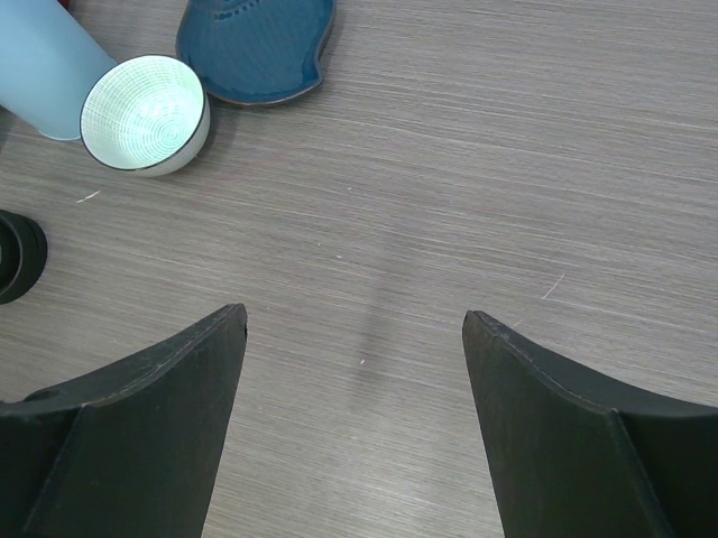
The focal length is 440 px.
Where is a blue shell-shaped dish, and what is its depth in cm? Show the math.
Location: (252, 50)
Endpoints: (176, 52), (320, 52)
Apparent span = 320 - 176 = 144 px
Physical span ≈ 13.9 cm
Depth = focal length × physical span / apparent span = 440 × 13.9 / 144 = 42.5 cm
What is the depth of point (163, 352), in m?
0.100
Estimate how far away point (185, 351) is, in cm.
10.1
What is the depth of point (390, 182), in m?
0.392
